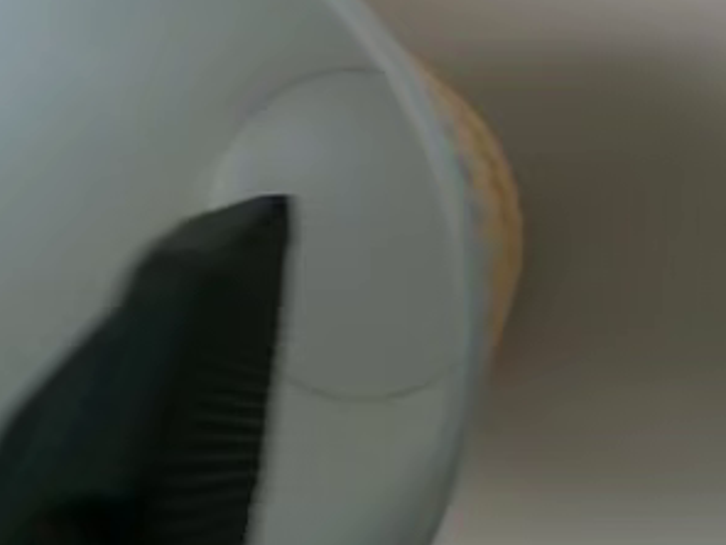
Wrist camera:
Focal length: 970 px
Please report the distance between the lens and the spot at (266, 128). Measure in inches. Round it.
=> about 6 inches
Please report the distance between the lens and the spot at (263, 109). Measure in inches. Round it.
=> about 6 inches
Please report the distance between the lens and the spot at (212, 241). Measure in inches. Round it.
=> about 3 inches
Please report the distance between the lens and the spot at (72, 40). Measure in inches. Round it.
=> about 5 inches
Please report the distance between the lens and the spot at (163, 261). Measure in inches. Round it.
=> about 3 inches
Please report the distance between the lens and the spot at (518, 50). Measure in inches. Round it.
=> about 6 inches
